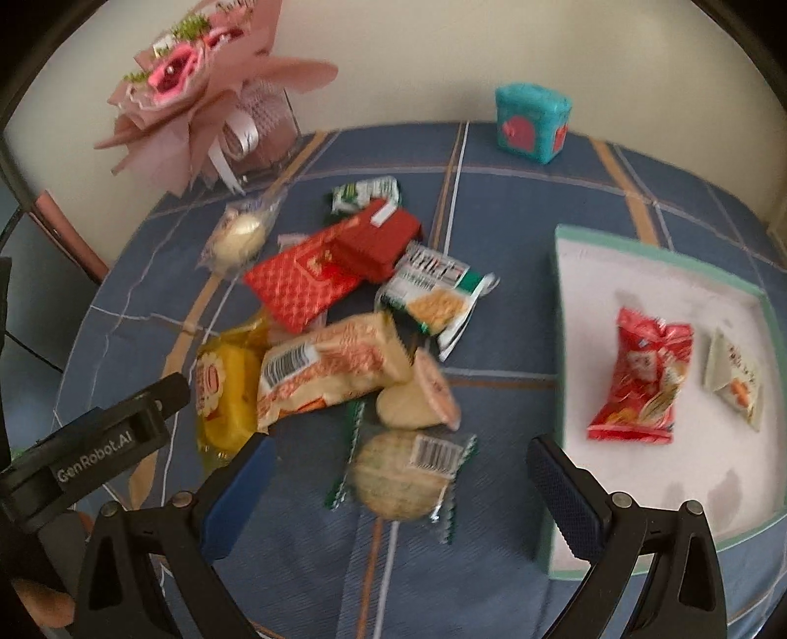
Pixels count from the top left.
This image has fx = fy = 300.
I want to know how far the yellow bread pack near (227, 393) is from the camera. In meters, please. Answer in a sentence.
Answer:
Relative to the camera, the yellow bread pack near (227, 393) sits at a depth of 0.16 m.
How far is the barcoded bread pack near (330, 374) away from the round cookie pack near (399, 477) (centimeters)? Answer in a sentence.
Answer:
distance from the barcoded bread pack near (330, 374) to the round cookie pack near (399, 477) is roughly 7 cm
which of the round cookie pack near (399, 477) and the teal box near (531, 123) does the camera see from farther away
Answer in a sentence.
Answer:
In terms of distance to the camera, between the round cookie pack near (399, 477) and the teal box near (531, 123) the larger belongs to the teal box.
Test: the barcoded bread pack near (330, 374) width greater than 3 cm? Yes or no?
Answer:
yes
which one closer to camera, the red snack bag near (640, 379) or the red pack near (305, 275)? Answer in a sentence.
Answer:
In the depth comparison of the red snack bag near (640, 379) and the red pack near (305, 275), the closer one is the red snack bag.
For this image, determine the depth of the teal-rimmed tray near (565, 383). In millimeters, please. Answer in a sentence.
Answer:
The teal-rimmed tray near (565, 383) sits 144 mm from the camera.
